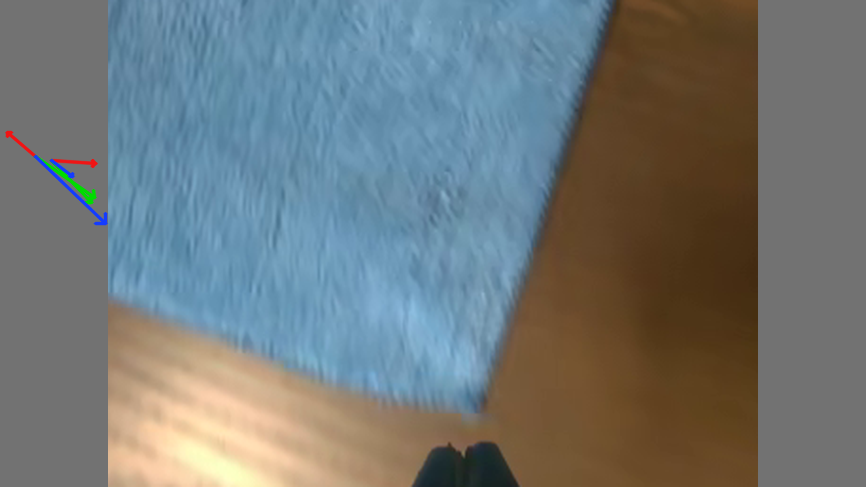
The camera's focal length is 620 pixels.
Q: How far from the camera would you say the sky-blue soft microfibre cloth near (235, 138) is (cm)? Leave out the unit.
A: 18.8
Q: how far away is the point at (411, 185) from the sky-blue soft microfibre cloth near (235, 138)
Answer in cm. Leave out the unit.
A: 5.5
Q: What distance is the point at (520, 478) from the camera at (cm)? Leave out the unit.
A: 17.6
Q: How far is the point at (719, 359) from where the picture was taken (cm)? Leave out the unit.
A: 17.2
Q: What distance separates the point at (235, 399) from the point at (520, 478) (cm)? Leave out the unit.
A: 8.9
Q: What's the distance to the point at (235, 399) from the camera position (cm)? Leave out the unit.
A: 18.6
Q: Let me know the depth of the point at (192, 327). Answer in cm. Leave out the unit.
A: 18.9
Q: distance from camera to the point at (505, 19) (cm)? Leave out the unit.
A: 18.1
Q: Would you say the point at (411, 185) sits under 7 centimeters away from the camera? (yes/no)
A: no
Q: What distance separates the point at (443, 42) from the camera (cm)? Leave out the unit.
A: 18.3
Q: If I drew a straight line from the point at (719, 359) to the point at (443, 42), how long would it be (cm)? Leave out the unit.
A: 12.2
